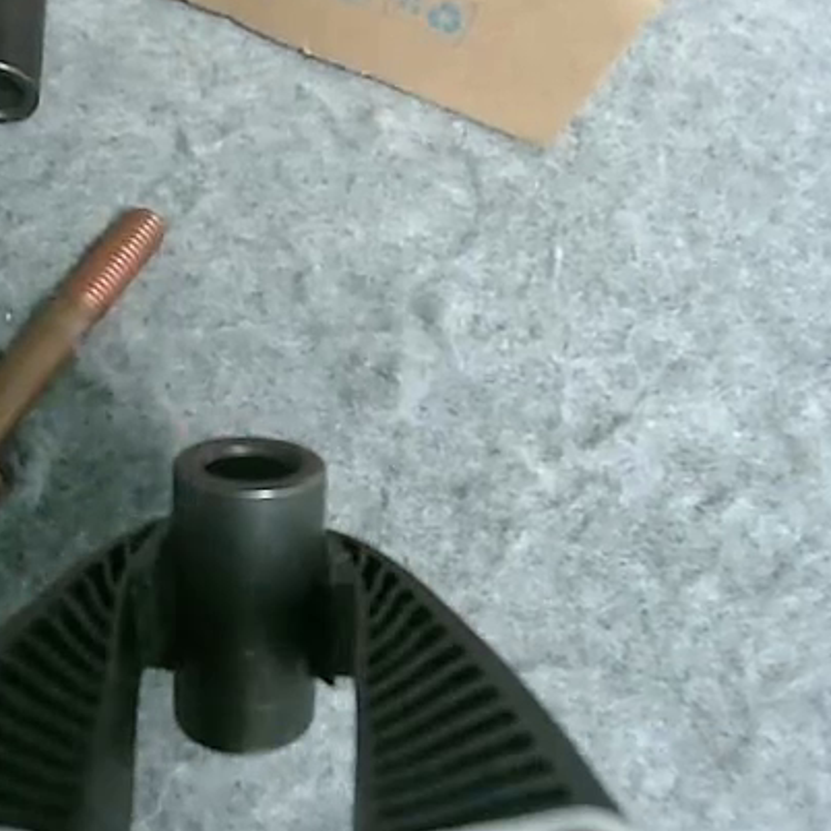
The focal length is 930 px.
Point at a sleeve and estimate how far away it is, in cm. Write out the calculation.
Location: (251, 499)
Opposite edges: (236, 437), (241, 753)
Apparent size = √((241 − 236)² + (753 − 437)²) = 316 px
Physical size ≈ 4.1 cm
Distance = focal length × physical size ÷ apparent size = 930 × 4.1 ÷ 316 = 12.1 cm
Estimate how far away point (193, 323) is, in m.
0.191
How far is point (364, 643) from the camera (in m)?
0.104
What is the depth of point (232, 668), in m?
0.118
